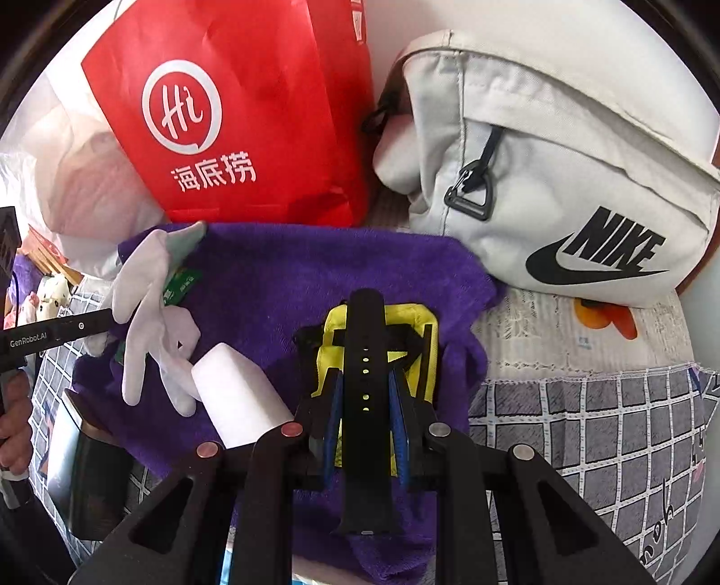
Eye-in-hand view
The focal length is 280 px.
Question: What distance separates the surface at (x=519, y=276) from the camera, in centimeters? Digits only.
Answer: 18.4

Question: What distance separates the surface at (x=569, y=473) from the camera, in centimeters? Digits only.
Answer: 12.2

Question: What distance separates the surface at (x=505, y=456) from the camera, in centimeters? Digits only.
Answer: 6.5

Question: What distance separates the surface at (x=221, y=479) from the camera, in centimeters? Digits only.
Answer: 5.7

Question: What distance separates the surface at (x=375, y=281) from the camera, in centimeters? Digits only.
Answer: 20.2

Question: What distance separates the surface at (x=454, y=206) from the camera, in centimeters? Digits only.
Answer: 17.0

